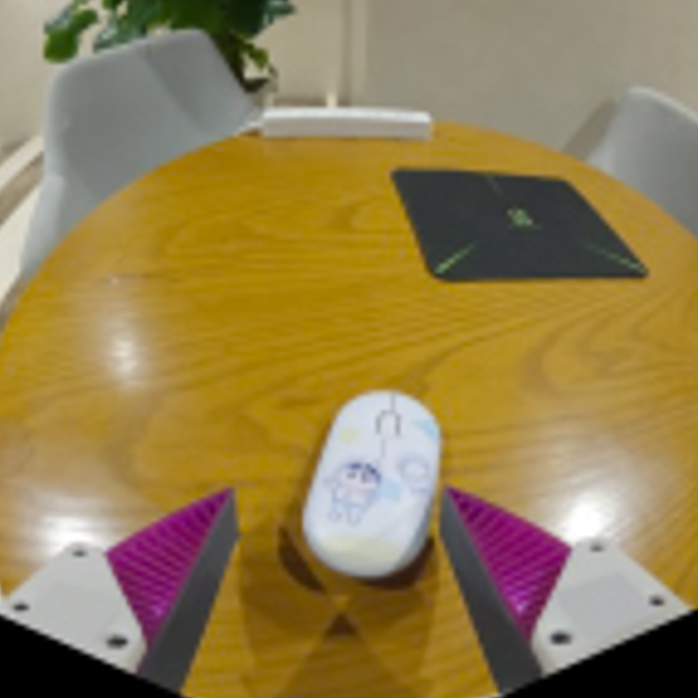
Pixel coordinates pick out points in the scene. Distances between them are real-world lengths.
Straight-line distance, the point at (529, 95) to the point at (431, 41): 306 mm.
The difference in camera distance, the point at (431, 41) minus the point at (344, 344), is 516 mm.
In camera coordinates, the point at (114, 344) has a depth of 280 mm.
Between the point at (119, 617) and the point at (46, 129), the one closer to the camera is the point at (119, 617).
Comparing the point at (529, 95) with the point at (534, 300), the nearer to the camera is the point at (534, 300).
